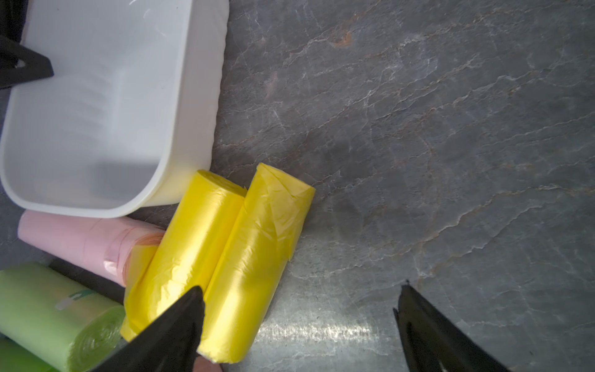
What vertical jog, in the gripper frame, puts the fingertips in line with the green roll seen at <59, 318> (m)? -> 0.087 meters down
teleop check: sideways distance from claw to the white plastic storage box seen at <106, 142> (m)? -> 0.210 meters left
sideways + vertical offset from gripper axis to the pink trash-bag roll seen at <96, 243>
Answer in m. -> 0.160 meters left / 0.025 meters down
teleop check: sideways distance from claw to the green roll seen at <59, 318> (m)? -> 0.203 meters left
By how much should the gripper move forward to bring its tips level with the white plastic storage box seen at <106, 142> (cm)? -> approximately 15.5 centimeters
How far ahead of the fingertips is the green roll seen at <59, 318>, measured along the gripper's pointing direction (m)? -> approximately 0.045 meters
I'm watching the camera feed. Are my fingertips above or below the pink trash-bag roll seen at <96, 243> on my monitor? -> below
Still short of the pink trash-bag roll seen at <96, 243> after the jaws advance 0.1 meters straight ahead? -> no
